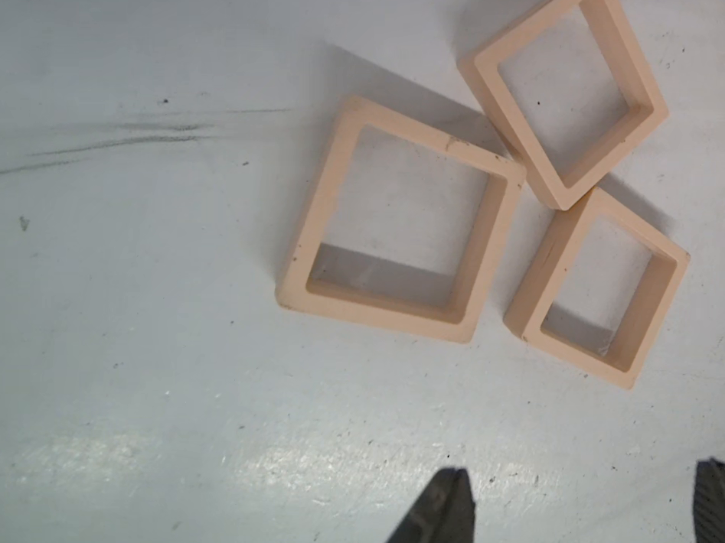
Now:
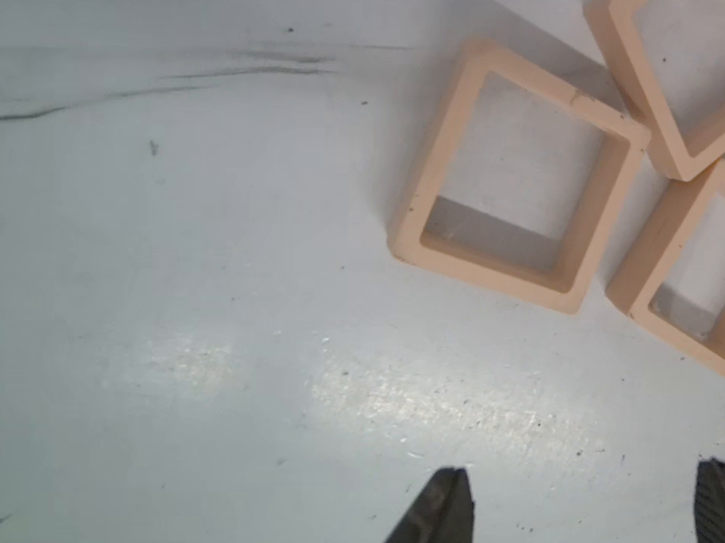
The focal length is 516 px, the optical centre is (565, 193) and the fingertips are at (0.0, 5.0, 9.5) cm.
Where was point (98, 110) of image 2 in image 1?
out of view
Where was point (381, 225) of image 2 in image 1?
[268, 277]
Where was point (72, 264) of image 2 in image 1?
out of view
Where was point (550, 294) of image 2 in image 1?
[442, 327]
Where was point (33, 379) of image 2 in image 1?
out of view
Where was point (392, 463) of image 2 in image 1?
[297, 513]
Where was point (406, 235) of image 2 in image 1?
[291, 284]
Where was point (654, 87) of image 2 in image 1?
[525, 128]
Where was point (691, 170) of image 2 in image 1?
[568, 199]
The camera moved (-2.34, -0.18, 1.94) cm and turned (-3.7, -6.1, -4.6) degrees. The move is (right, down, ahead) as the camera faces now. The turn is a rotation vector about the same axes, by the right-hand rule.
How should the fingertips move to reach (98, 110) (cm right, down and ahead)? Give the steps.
Same point in image 1: out of view, so can't triangulate
Depth ≈ 13.3 cm
Right of the camera ≈ -12.1 cm
Down from the camera ≈ -2.0 cm
Offset = (right, down, depth) - fingertips = (-12.1, -2.0, 13.3) - (0.0, 5.0, 9.5) = (-12.1, -7.0, 3.8) cm
If I closed now, would that point be between the fingertips? no
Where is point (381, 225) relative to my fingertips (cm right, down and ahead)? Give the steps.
Same point in image 1: (268, 277)
Lens distortion: small
With the camera's turn undone = (268, 277) rotated by (3.7, 6.1, 4.6) degrees = (335, 219)
Disparity in x = 335 - 381 = -46 px
Pixels from centre = 335 - 565 = -230 px
Depth = (focal length · move right - pixels from centre · move ahead) / disparity = (516 · (-2.34) - (-230) · 1.94) / (-46) = (-1207.44 - (-446.2)) / (-46) = -761.24 / (-46) = 16.5 cm
Right of the camera = (x - centre x) · depth / focal length = (381 - 565) · 16.5 / 516 = -5.9 cm
Down from the camera = (y - centre y) · depth / focal length = (225 - 193) · 16.5 / 516 = 1.0 cm
Offset = (right, down, depth) - fingertips = (-5.9, 1.0, 16.5) - (0.0, 5.0, 9.5) = (-5.9, -4.0, 7.0) cm
If I closed now, would that point be between the fingertips? no
